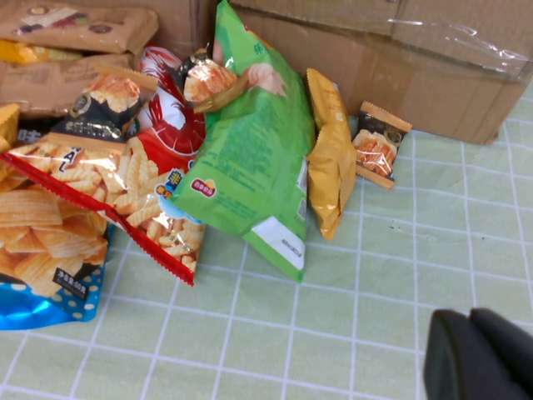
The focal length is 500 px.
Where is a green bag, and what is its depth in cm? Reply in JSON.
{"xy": [245, 183], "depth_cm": 35.3}
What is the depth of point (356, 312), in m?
0.40
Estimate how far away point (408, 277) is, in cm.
41.6
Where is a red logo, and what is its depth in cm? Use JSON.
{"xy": [206, 187], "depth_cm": 33.7}
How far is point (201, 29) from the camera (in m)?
0.46
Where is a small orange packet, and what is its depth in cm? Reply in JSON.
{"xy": [331, 175], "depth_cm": 39.7}
